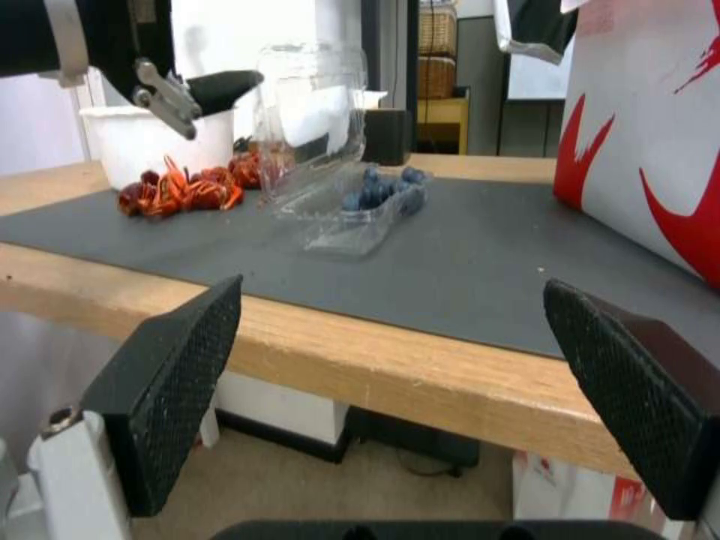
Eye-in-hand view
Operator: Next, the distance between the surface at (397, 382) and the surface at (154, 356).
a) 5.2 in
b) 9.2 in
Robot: a
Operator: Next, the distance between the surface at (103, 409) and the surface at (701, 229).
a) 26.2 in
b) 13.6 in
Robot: b
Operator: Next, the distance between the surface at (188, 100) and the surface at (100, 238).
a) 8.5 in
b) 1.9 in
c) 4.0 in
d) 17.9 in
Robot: a
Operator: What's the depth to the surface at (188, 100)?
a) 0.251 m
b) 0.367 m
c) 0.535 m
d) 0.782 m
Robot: a
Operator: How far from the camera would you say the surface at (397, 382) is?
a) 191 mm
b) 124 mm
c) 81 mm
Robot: a
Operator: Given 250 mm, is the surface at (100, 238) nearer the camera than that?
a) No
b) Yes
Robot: a
